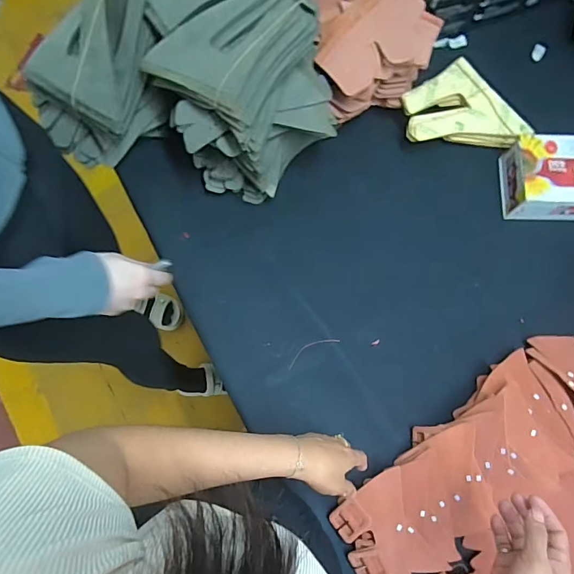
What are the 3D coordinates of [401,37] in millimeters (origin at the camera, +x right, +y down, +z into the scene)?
(162, -340, 645)

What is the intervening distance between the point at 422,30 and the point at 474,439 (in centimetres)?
57.9

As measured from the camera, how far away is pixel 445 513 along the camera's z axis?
1.798 ft

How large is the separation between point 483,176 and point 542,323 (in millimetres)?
260

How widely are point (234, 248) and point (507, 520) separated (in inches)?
20.56

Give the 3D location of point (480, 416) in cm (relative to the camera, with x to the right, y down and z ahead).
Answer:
(26.4, 17.9, 55.8)

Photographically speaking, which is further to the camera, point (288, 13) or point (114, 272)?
point (288, 13)

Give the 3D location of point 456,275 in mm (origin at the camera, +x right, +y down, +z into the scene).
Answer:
(274, -12, 691)

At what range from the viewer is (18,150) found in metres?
0.488

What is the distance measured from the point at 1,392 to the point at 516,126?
60.02 inches

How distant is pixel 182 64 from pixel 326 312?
1.244 feet

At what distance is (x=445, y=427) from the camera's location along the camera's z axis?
0.576 metres

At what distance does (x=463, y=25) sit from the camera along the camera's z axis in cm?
77.6

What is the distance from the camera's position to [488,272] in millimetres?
687

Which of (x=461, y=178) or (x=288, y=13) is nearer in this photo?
(x=288, y=13)

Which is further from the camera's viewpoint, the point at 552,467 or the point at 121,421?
the point at 121,421

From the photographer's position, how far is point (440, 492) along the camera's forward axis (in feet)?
1.808

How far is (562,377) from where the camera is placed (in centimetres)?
59.6

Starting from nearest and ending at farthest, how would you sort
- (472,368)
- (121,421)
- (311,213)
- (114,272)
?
1. (114,272)
2. (472,368)
3. (311,213)
4. (121,421)

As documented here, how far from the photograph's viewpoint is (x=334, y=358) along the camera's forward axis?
0.647m

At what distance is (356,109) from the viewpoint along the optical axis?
695mm

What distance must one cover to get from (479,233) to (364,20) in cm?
35.5

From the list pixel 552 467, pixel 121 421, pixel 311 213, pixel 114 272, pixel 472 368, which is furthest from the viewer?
pixel 121 421
